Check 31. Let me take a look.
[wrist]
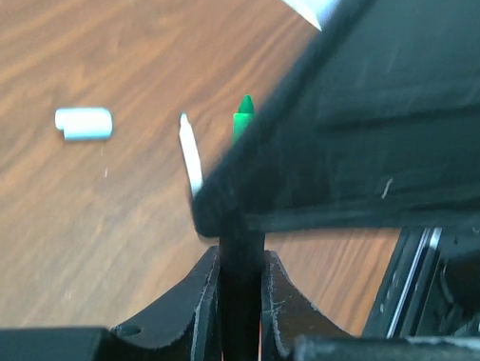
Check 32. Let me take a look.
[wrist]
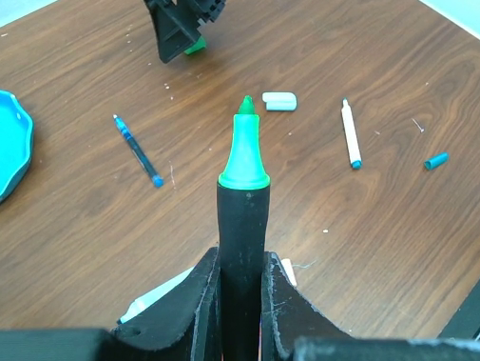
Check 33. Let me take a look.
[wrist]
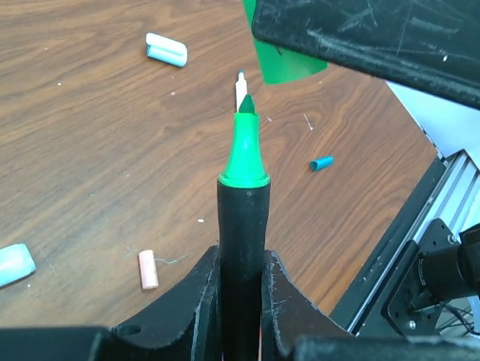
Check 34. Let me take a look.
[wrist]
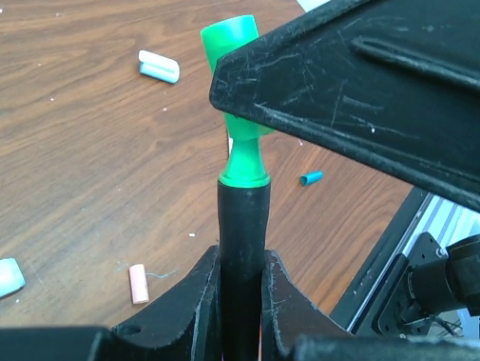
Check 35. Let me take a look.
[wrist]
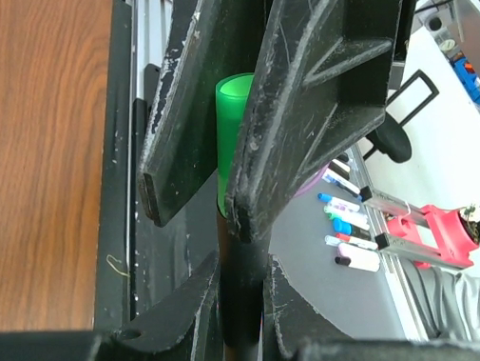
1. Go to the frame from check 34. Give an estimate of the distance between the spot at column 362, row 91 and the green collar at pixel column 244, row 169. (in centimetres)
3.8
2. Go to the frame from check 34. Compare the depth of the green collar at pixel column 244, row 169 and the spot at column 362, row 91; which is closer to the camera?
spot at column 362, row 91
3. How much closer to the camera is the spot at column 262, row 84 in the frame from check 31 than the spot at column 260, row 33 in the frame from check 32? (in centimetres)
12.6
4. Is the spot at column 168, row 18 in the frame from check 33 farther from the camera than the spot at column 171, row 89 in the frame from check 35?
Yep.
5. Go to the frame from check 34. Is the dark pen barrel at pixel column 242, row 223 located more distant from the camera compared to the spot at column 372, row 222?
Nope.
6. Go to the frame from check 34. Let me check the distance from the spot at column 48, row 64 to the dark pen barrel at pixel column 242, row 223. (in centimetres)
33.0
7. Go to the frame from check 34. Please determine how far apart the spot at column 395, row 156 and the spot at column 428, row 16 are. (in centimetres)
3.1
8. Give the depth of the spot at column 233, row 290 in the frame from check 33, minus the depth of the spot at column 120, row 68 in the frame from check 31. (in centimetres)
-28.1
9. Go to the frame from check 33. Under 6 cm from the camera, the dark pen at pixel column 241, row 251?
Nope.
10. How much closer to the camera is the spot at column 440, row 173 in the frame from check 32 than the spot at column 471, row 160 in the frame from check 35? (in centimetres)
153.9
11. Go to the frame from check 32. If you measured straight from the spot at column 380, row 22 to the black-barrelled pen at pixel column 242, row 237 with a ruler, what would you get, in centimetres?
60.2
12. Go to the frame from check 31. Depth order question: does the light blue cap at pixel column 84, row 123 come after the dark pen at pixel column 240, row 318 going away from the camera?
Yep.
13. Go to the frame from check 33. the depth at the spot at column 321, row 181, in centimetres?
45.1
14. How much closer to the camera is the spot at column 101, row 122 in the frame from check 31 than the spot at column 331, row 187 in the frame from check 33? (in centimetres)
11.0
